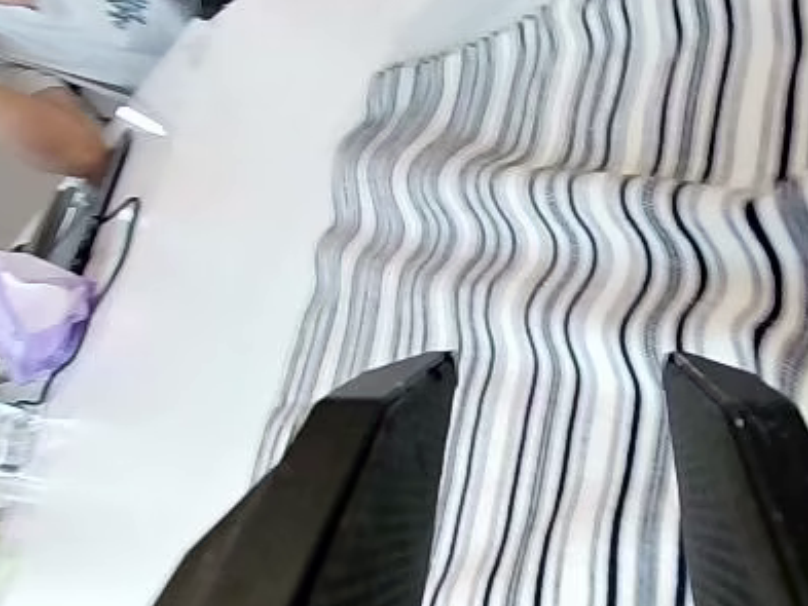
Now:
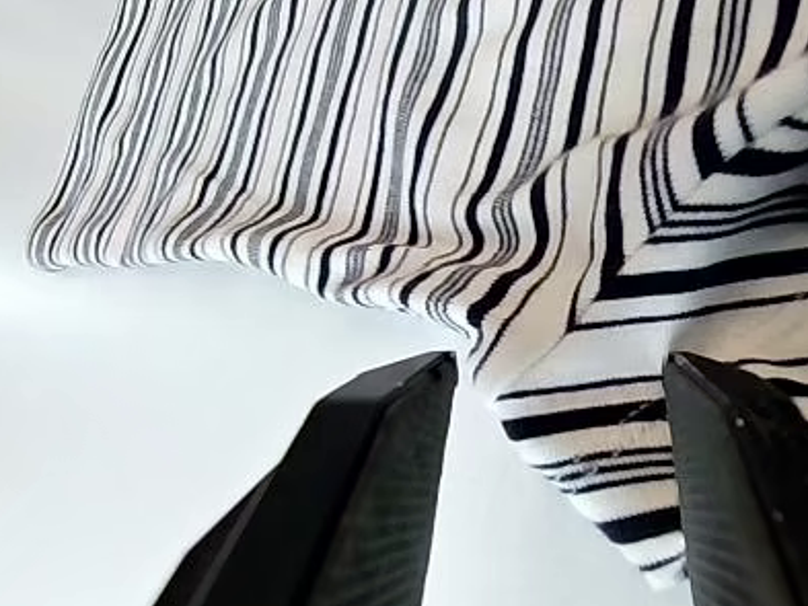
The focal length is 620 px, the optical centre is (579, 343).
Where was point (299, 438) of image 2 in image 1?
on the gripper
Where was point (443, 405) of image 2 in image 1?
on the gripper
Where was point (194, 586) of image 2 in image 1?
on the gripper
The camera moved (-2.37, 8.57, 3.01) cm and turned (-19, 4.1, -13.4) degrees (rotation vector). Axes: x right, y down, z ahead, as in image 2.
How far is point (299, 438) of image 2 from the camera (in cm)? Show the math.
Same point in image 1: it moves with the camera, so can't triangulate
Estimated depth ≈ 6.7 cm
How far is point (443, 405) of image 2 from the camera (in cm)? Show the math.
Same point in image 1: it moves with the camera, so can't triangulate
Estimated depth ≈ 9.1 cm
